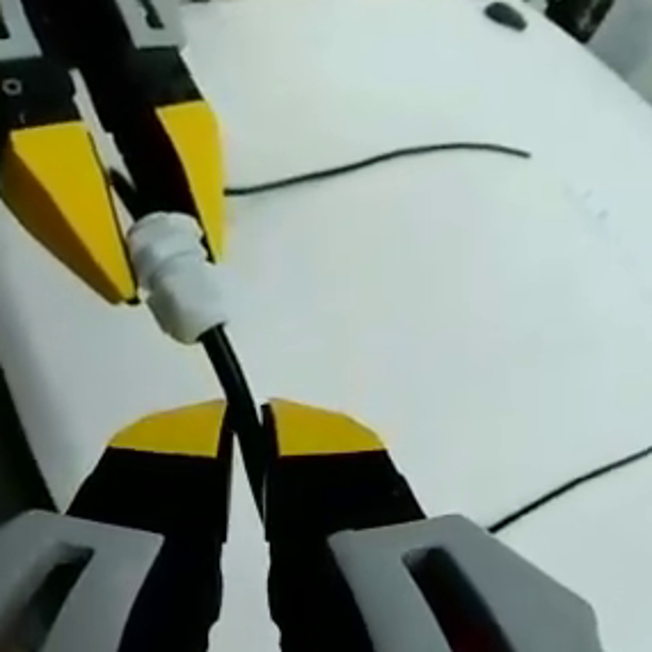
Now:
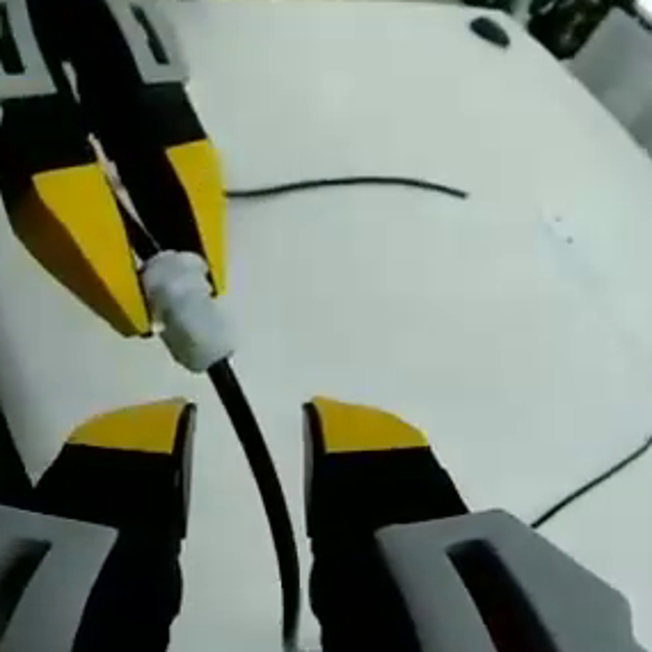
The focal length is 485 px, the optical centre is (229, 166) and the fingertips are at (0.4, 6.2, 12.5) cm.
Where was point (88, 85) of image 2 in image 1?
[76, 49]
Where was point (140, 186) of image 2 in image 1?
[134, 152]
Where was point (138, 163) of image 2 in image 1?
[131, 128]
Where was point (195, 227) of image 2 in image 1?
[187, 188]
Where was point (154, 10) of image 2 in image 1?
out of view
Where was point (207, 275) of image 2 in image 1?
[201, 240]
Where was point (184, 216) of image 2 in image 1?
[176, 177]
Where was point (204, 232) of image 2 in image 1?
[198, 193]
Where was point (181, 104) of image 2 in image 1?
[176, 65]
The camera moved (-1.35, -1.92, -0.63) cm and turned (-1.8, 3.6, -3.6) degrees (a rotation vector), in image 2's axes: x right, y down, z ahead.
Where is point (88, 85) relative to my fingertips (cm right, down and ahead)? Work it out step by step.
Same point in image 1: (76, 49)
Lens distortion: small
Without the rotation = (76, 49) rotated by (1.8, -3.6, 3.6) degrees = (49, 19)
Shift in y = 19 − 85 = -66 px
Pixels from centre = 19 − 166 = -147 px
Depth = (focal length × move down − pixels from centre × move ahead) / shift = (485 × (-1.92) − (-147) × (-0.63)) / (-66) = (-931.2 − 92.61) / (-66) = -1023.81 / (-66) = 15.5 cm
Right of the camera ≈ -4.7 cm
Down from the camera ≈ -2.7 cm
From the fingertips = (right, down, depth) − fingertips = (-4.7, -2.7, 15.5) − (0.4, 6.2, 12.5) = (-5.1, -8.9, 3.0) cm
Between the fingers? no
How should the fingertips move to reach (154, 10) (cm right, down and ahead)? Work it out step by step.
Same point in image 1: out of view, so can't triangulate
Estimated depth ≈ 16.6 cm
Right of the camera ≈ -2.7 cm
Down from the camera ≈ -5.6 cm
From the fingertips = (right, down, depth) − fingertips = (-2.7, -5.6, 16.6) − (0.4, 6.2, 12.5) = (-3.1, -11.8, 4.1) cm
Between the fingers? no
